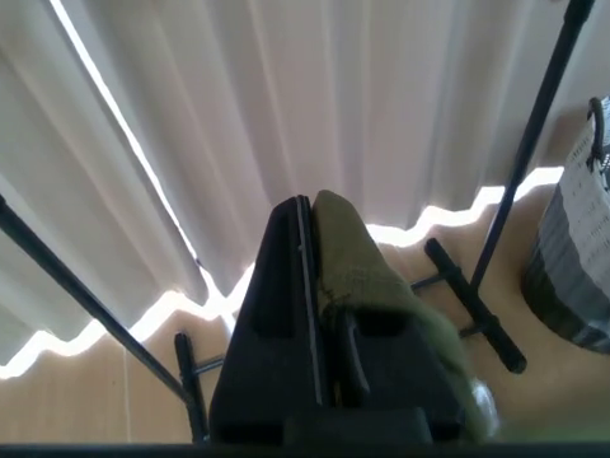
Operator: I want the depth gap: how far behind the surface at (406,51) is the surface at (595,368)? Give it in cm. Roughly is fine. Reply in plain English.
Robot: Just about 18 centimetres.
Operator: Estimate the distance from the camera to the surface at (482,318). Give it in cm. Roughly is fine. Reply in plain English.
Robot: It's about 101 centimetres away.
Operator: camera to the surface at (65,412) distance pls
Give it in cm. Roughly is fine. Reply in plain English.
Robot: Approximately 100 centimetres.
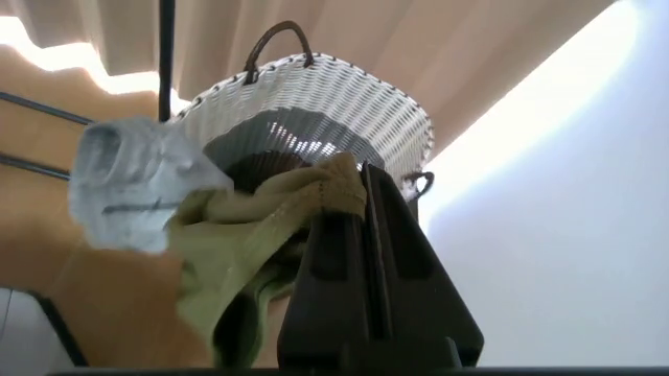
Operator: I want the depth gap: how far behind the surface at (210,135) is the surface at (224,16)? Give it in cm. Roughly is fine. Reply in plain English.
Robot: Just about 22 centimetres.
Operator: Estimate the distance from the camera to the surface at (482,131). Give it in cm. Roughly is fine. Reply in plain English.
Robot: It's about 82 centimetres away.
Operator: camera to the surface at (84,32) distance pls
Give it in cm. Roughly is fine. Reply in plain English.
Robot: Approximately 82 centimetres.
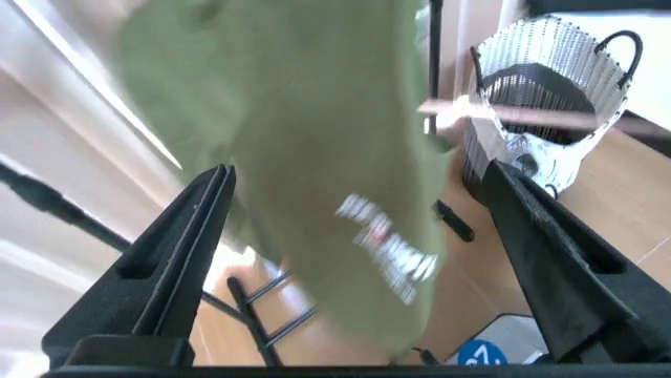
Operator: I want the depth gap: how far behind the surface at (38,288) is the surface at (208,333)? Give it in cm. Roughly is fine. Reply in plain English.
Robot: Just about 17 centimetres.
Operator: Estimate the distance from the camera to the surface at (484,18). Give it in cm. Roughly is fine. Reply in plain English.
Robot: It's about 111 centimetres away.
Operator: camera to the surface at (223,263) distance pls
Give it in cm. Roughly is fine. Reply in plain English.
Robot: Approximately 124 centimetres.
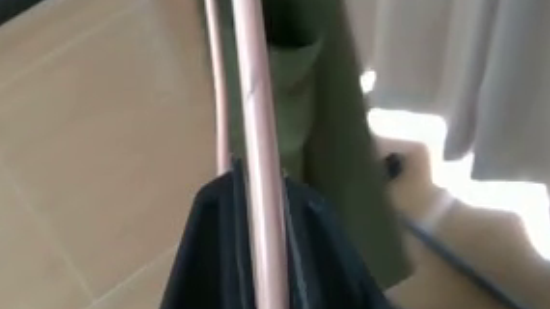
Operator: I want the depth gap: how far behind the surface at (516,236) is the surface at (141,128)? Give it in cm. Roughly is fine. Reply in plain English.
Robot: Just about 34 centimetres.
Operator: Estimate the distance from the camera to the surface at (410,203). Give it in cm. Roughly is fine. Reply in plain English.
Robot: It's about 124 centimetres away.
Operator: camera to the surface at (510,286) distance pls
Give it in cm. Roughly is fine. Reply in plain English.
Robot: Approximately 110 centimetres.
